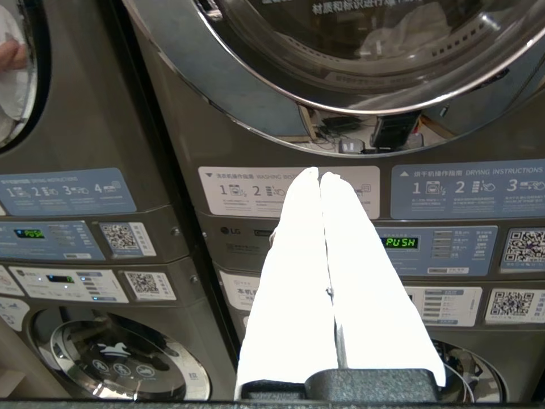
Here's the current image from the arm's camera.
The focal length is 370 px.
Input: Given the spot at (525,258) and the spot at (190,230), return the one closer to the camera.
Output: the spot at (525,258)
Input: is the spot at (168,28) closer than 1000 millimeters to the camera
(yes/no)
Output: yes
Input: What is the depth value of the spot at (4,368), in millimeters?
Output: ~1305 millimeters
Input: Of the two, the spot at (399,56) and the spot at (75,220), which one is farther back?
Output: the spot at (75,220)
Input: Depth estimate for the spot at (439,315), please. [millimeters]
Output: ~674 millimeters
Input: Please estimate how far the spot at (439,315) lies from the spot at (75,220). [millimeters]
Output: ~720 millimeters
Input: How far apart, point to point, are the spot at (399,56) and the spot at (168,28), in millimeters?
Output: ~276 millimeters
